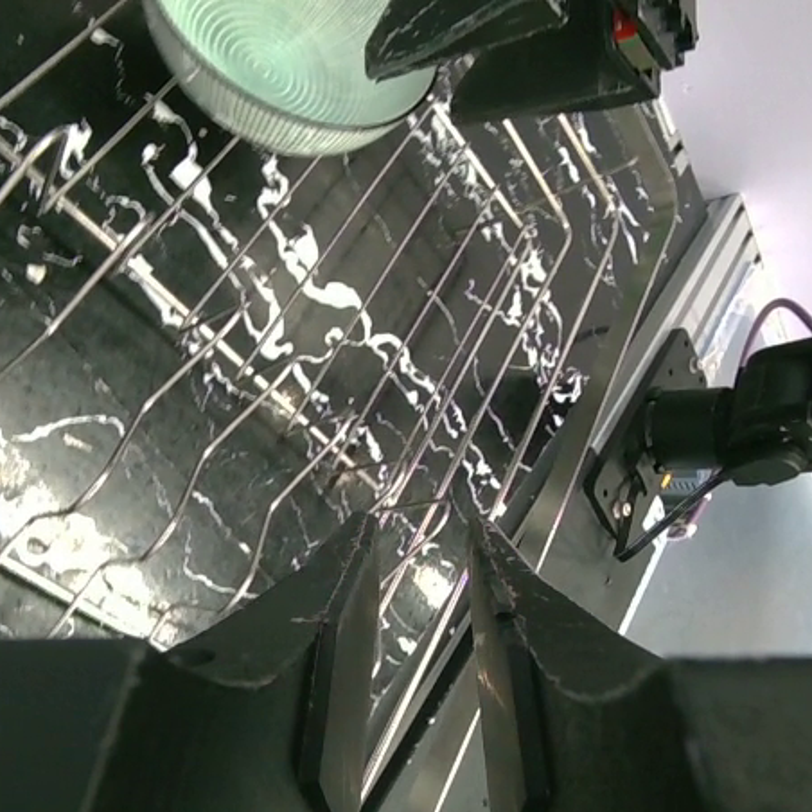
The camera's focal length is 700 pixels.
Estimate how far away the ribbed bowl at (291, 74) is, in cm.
27.1
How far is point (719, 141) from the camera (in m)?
0.689
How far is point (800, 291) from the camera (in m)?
0.763
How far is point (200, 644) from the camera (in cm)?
7.9
